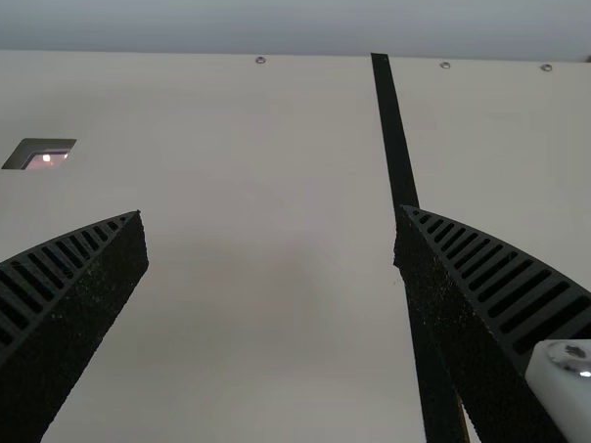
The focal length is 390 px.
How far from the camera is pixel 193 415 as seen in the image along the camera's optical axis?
0.24 meters

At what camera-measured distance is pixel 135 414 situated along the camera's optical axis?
9.58 inches

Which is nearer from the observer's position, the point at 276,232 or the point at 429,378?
the point at 429,378

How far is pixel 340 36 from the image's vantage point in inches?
21.50

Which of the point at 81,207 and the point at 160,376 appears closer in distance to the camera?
the point at 160,376

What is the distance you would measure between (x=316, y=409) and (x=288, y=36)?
493mm

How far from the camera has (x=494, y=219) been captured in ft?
1.12

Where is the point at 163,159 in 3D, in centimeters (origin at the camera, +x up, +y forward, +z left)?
(6.2, 38.9, 13.4)

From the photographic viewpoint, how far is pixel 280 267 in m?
0.31

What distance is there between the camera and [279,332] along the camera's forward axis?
10.97 inches

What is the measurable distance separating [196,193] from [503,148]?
0.32 meters

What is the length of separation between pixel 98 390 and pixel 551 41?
2.180ft

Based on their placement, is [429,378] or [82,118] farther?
[82,118]

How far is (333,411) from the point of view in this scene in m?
0.24

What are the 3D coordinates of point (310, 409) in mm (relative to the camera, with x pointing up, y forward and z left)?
(-121, 245, -10)

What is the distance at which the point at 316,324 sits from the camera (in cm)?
28.3

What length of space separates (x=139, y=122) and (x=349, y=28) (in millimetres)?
317

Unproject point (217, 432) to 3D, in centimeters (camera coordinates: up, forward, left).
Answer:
(-13.2, 23.7, 4.9)

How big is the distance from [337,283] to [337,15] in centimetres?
40.0

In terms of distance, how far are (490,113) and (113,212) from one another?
41.6cm

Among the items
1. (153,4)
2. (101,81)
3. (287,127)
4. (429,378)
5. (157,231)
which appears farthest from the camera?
(153,4)

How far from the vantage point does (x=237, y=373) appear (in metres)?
0.26

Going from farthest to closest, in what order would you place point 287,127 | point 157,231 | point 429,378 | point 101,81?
1. point 101,81
2. point 287,127
3. point 157,231
4. point 429,378
